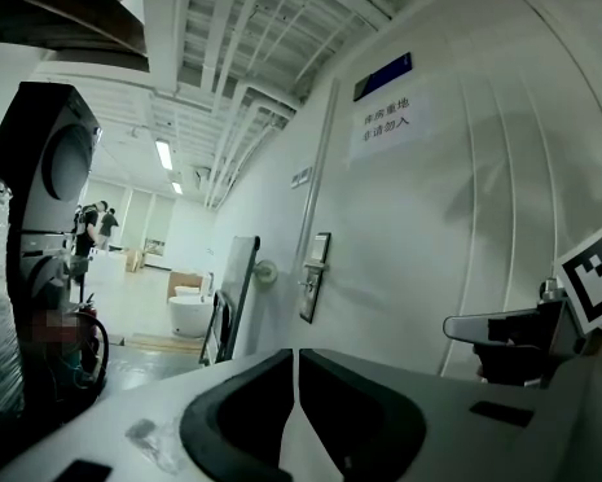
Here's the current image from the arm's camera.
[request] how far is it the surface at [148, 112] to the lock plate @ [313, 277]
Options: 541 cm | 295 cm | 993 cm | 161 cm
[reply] 295 cm
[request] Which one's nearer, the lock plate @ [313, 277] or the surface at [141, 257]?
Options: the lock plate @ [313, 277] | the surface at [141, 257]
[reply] the lock plate @ [313, 277]
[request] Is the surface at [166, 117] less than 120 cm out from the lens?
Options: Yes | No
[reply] No
